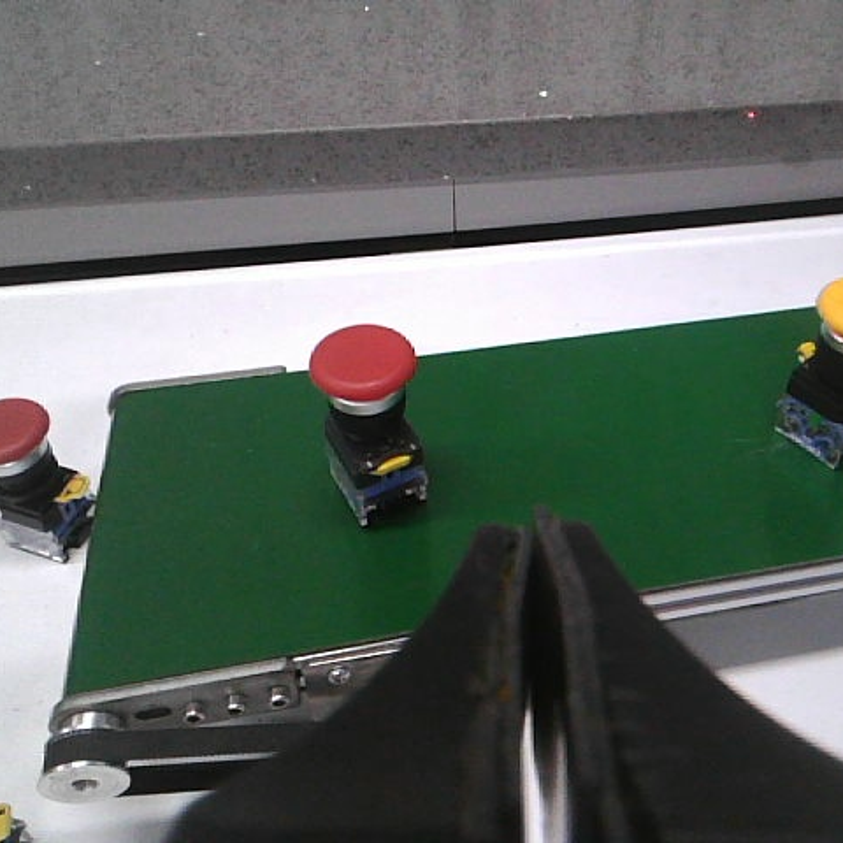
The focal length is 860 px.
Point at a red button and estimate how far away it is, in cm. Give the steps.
Pixel: (362, 360)
Opposite edges: (309, 363), (415, 363)
Size in the image = 415 - 309 = 106 px
Actual size ≈ 3.7 cm
Depth = focal length × actual size / size in the image = 860 × 3.7 / 106 = 30.0 cm
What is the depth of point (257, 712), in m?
0.305
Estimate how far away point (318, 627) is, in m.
0.314
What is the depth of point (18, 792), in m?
0.336
